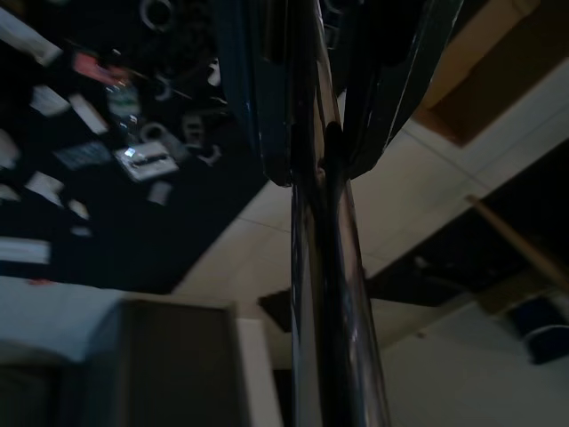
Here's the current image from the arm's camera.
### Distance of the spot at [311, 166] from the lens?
about 8.5 centimeters

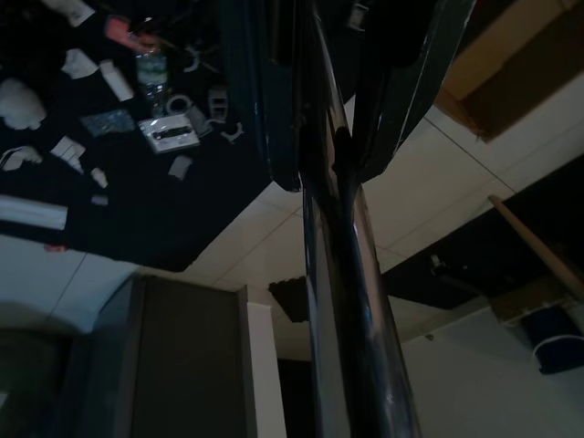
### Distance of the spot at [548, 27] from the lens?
about 88.3 centimeters

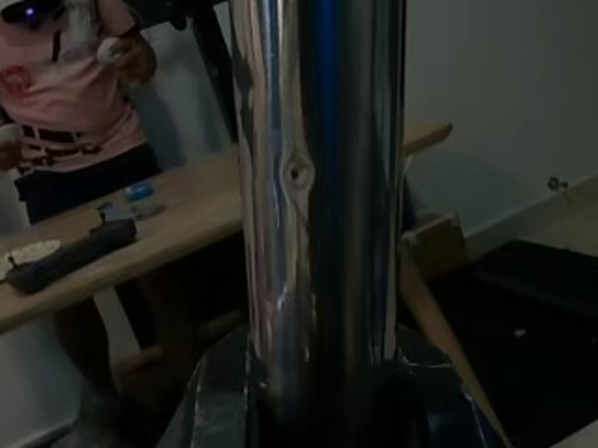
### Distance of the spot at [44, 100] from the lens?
about 161.8 centimeters

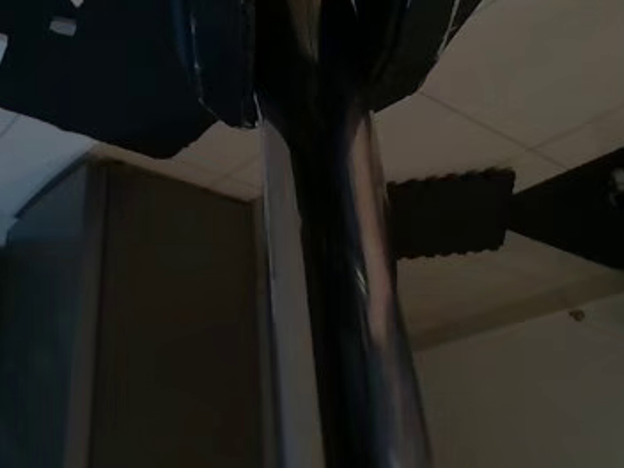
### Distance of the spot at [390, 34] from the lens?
about 8.4 centimeters

